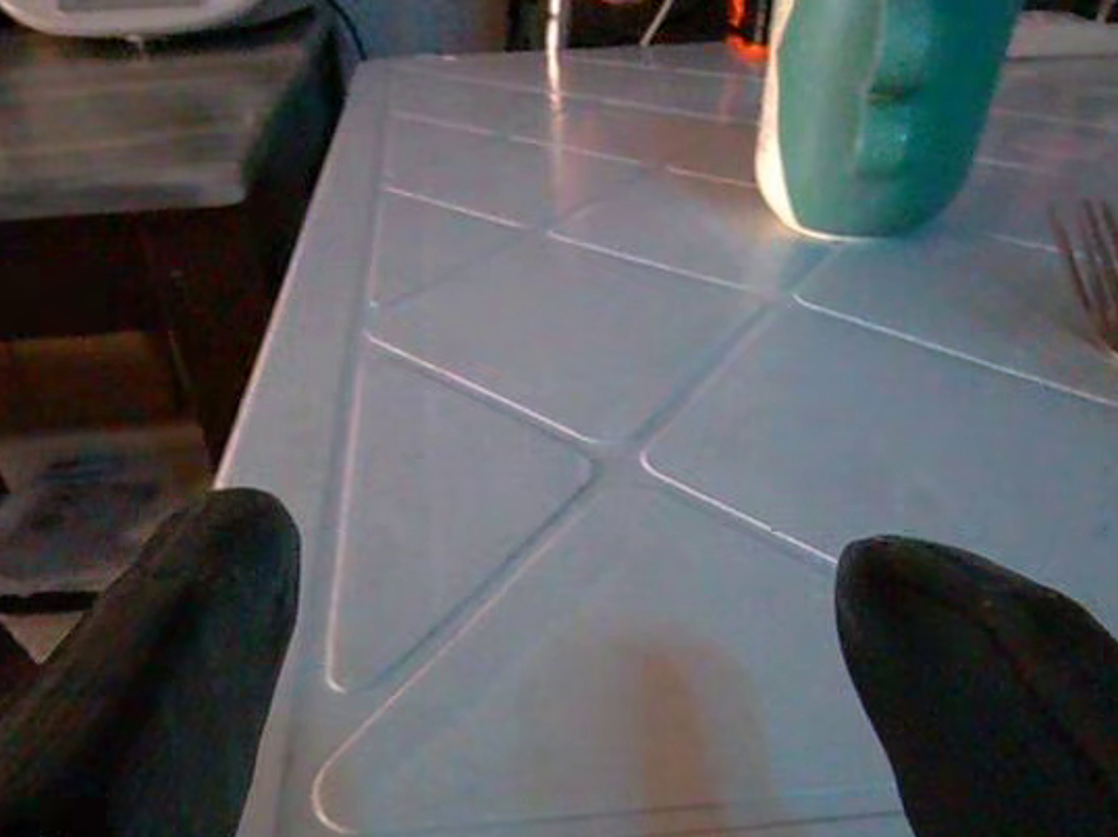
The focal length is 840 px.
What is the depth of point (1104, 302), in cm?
25.7
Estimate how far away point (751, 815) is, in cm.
12.5
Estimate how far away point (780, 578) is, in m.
0.17
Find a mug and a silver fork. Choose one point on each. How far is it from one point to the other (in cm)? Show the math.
Mug: pixel (882, 84), depth ~ 25.9 cm
Silver fork: pixel (1112, 291), depth ~ 26.2 cm
Difference across the image ~ 9.8 cm
Depth difference = 26.2 - 25.9 = 0.3 cm
Total distance = sqrt(difference across the image**2 + depth difference**2) = sqrt(9.8**2 + 0.3**2) = 9.8 cm
